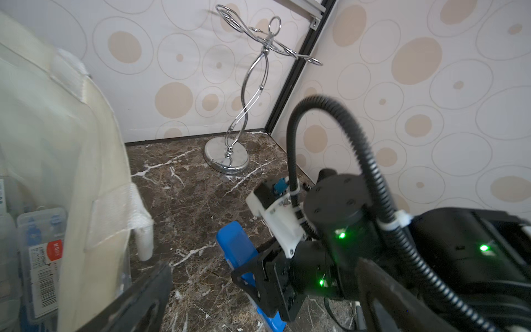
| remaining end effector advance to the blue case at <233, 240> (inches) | 6 |
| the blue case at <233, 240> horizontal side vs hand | left |
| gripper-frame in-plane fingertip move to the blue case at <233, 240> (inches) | 2 left and 6 down |
